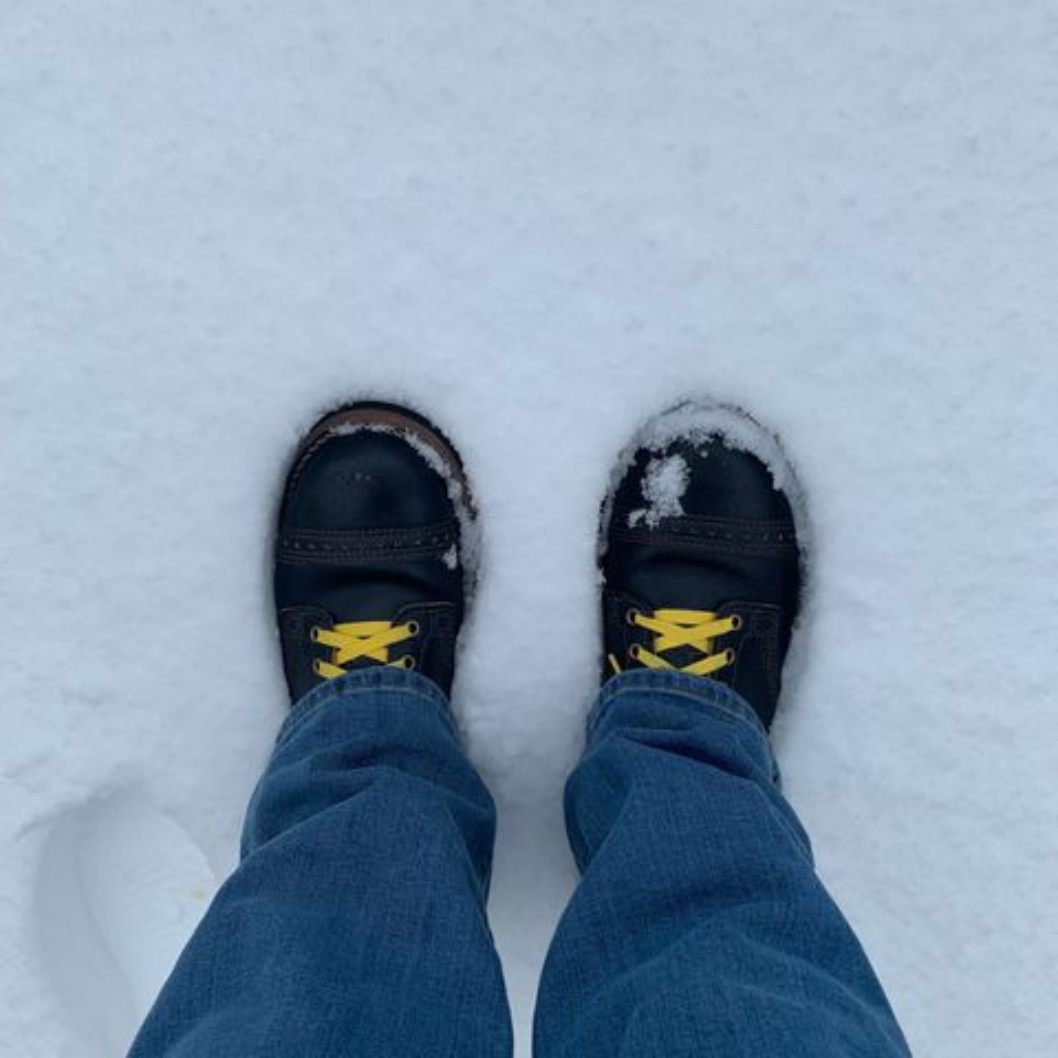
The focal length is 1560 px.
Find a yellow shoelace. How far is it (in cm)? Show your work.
Pixel: (682, 635)
Edges: (611, 655), (741, 624)
Size in pixels = sqrt((741 - 611)^2 + (655 - 624)^2) = 134 px
Real size: about 7.4 cm
Depth = focal length * real size / size in pixels = 1560 * 7.4 / 134 = 86.1 cm
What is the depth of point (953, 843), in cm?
86.8
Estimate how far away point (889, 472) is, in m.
0.84
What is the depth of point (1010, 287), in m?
0.82
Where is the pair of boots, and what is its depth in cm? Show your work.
Pixel: (651, 552)
Edges: (276, 547), (796, 556)
Size in pixels = sqrt((796 - 276)^2 + (556 - 547)^2) = 520 px
Real size: about 28.8 cm
Depth = focal length * real size / size in pixels = 1560 * 28.8 / 520 = 86.4 cm
